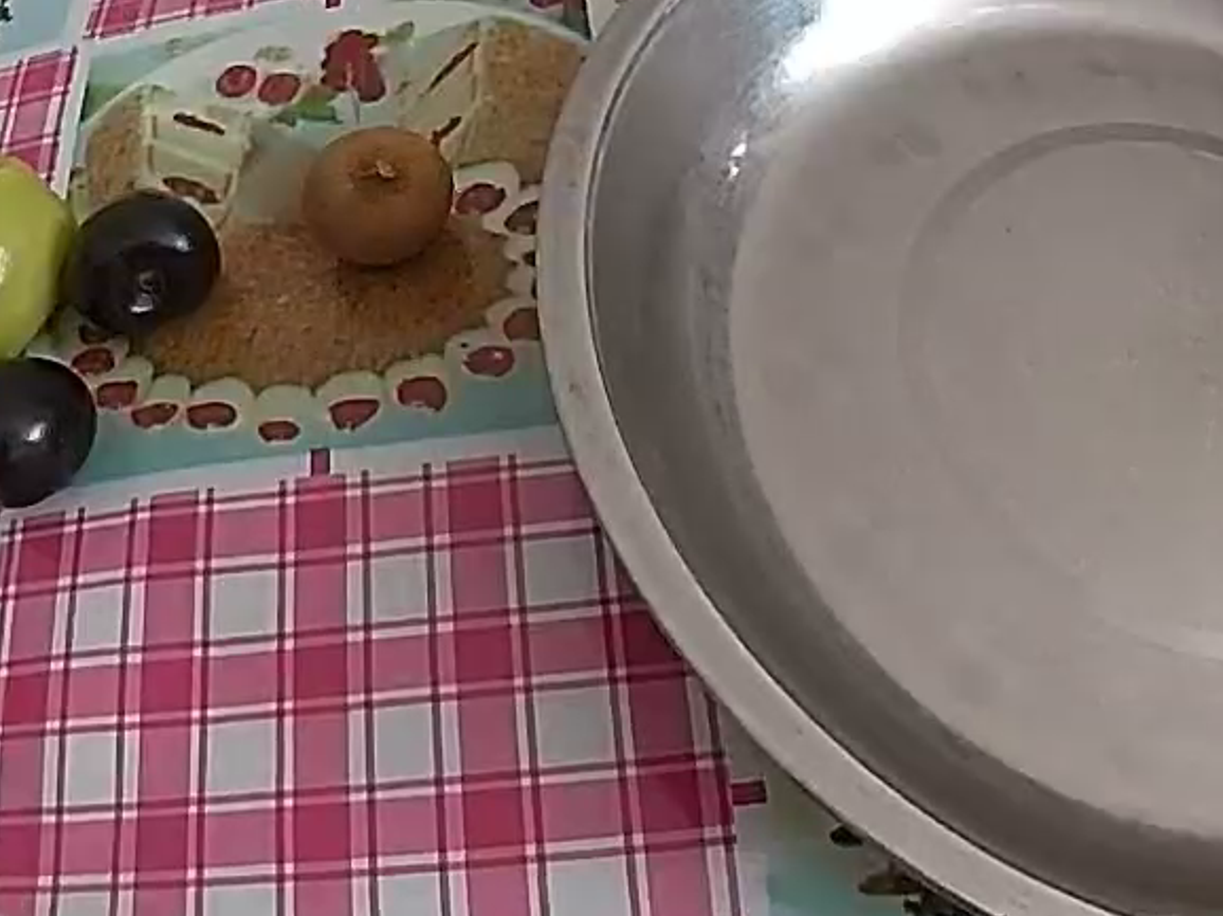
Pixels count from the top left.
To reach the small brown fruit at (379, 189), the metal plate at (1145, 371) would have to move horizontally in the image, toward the left.
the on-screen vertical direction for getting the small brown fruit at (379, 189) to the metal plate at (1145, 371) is down
